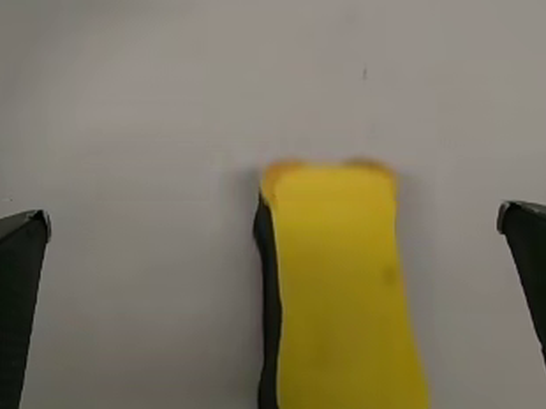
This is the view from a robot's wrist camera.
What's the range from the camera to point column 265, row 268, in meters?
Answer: 0.191 m
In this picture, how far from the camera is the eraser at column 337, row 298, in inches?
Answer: 7.2 in
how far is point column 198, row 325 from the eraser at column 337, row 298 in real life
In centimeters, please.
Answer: 3.8 cm
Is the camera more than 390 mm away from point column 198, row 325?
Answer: no
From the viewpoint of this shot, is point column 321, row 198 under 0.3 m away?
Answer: yes
